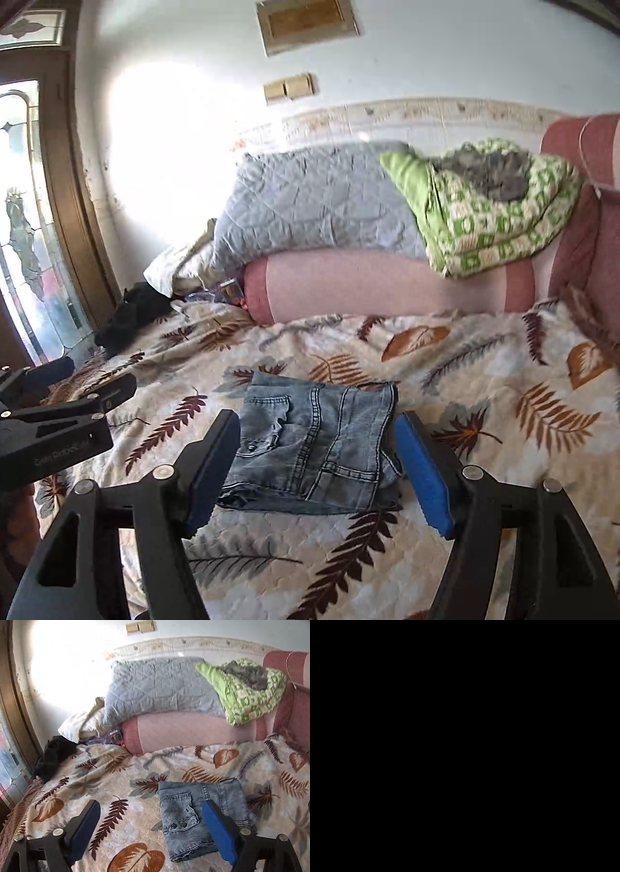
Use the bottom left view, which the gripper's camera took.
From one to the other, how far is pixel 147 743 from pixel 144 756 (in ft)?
0.218

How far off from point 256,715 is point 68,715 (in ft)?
3.957

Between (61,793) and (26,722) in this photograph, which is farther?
(26,722)

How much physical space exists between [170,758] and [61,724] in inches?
36.28

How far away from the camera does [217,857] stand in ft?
0.785

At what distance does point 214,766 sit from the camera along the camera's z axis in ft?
1.765

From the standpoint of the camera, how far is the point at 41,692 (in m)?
0.897

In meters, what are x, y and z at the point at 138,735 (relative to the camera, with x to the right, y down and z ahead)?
(-0.081, -0.055, 0.730)

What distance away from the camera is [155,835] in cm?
32.7

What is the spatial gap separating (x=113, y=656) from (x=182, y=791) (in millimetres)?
887

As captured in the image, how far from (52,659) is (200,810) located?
128.6cm

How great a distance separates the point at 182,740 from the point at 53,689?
1.018m

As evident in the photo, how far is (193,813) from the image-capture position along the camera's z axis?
0.320 m

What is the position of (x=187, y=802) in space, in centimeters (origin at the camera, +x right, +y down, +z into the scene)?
(8.7, 14.7, 37.1)

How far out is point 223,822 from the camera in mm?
80

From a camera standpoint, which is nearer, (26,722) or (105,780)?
(105,780)

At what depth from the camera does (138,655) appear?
805 millimetres

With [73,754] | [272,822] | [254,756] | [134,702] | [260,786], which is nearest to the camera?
[272,822]

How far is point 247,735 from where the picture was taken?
672 millimetres

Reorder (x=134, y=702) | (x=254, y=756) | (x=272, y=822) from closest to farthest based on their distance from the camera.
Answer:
1. (x=272, y=822)
2. (x=254, y=756)
3. (x=134, y=702)

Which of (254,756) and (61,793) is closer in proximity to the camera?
(61,793)

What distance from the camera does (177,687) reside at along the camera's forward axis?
0.648 m

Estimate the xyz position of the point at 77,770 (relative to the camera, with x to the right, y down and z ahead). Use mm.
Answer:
(-369, 111, 633)
